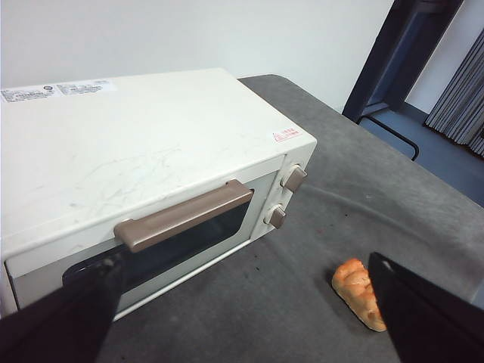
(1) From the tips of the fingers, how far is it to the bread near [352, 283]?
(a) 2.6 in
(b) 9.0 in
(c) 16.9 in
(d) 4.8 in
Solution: (c) 16.9 in
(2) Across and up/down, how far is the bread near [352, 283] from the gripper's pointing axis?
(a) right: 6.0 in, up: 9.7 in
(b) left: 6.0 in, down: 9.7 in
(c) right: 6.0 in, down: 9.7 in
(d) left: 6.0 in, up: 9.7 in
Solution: (c) right: 6.0 in, down: 9.7 in
